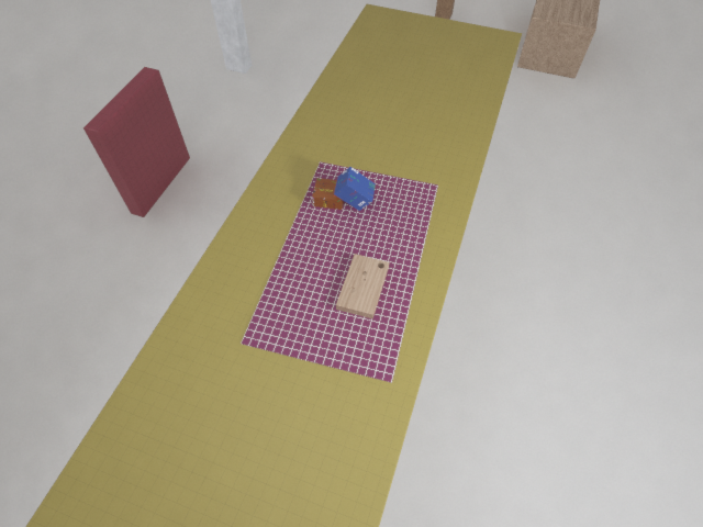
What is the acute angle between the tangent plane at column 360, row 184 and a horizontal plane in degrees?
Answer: 38
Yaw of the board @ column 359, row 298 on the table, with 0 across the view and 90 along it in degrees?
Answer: 73
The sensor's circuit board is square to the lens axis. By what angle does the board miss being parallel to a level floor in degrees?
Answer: 35
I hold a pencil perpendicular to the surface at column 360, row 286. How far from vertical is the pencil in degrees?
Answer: 0
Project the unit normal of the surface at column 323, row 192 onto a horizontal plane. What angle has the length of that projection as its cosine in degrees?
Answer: 88
